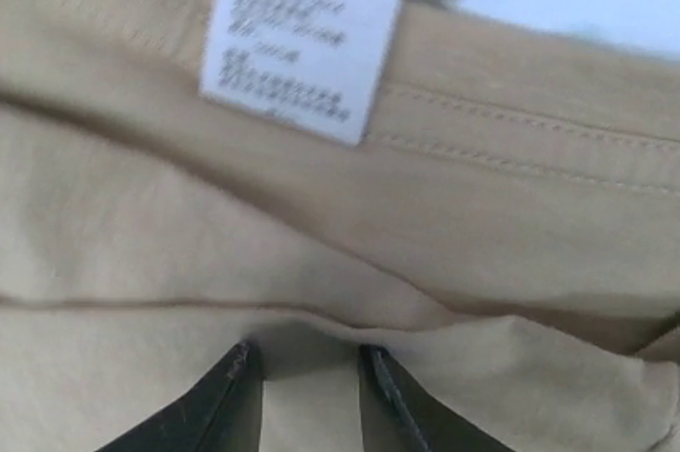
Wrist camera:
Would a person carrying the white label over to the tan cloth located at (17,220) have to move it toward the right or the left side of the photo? left
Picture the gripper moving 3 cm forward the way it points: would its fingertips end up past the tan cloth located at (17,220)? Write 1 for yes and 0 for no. 1
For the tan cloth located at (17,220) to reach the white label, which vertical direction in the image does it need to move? up
